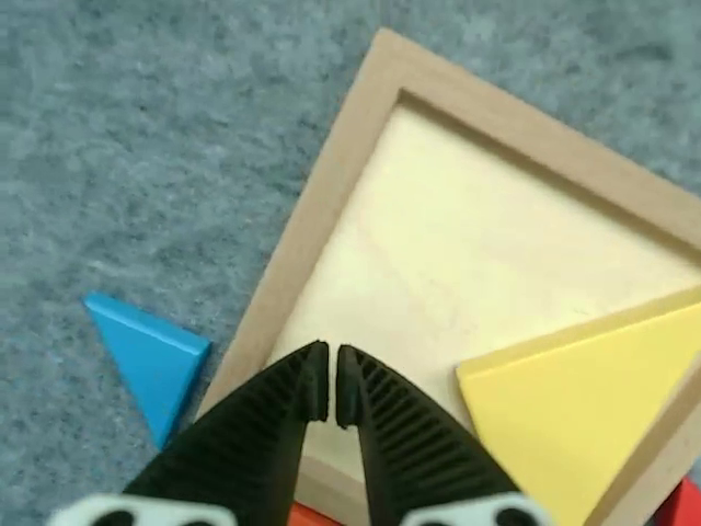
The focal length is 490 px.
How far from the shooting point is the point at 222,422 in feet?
0.302

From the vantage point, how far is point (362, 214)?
0.125m

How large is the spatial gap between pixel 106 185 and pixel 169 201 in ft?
0.057

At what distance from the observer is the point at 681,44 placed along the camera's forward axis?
0.368ft

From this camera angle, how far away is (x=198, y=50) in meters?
0.122

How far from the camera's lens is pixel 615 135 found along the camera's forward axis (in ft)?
0.387

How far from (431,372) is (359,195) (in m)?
0.051

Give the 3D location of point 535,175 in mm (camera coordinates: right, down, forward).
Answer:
(41, -21, 119)

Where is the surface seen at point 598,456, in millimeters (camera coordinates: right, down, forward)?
(62, 51, 130)

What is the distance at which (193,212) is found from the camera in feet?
0.430

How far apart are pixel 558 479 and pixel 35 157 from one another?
0.538 ft

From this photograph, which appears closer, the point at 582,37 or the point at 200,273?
the point at 582,37

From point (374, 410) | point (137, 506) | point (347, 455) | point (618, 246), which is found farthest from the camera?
point (347, 455)

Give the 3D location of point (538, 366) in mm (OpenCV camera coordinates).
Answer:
(44, 26, 125)

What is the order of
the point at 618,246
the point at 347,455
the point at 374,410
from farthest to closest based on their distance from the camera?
the point at 347,455
the point at 618,246
the point at 374,410

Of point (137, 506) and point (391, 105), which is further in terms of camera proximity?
point (391, 105)

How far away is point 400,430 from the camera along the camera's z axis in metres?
0.095

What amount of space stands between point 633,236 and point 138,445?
151mm

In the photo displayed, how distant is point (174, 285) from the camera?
13.7 cm

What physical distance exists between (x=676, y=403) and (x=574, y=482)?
3.4 cm

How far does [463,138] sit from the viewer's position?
0.388ft

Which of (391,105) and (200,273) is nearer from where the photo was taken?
(391,105)

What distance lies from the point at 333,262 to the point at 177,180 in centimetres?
4.6
